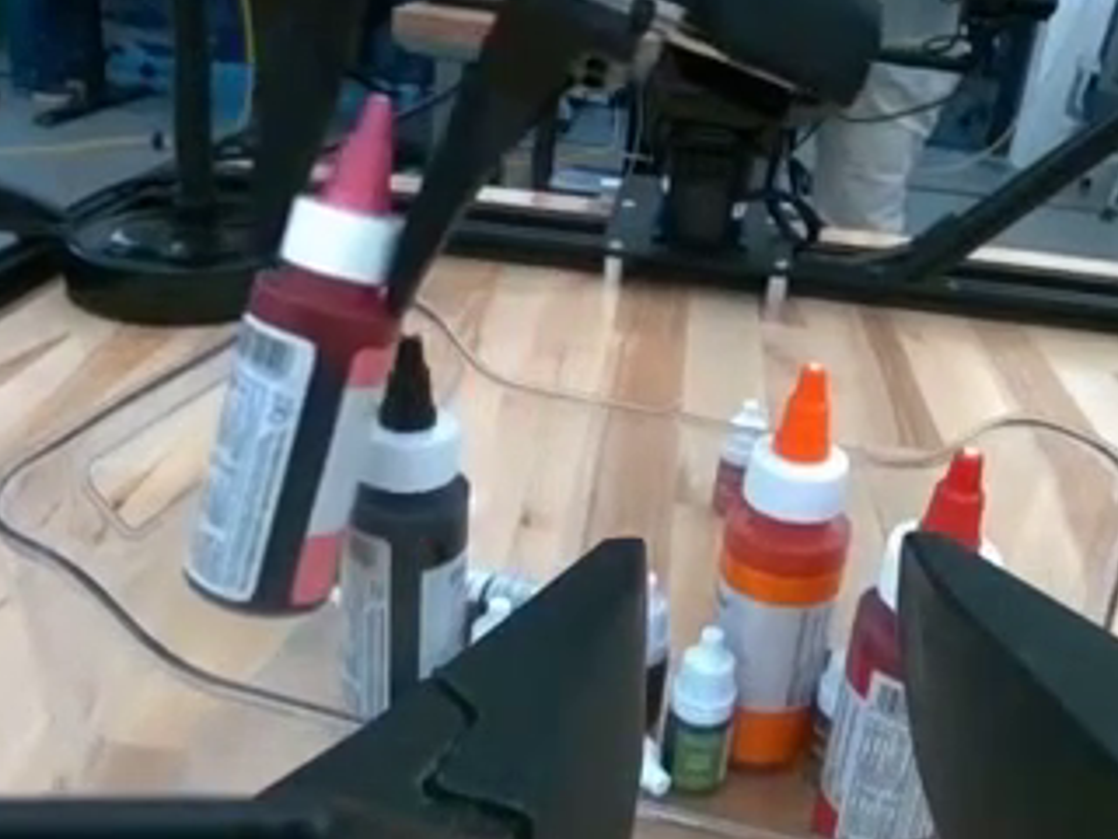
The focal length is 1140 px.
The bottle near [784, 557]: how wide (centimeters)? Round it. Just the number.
3
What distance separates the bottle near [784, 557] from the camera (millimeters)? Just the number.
308
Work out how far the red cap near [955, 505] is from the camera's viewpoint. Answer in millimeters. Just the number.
269
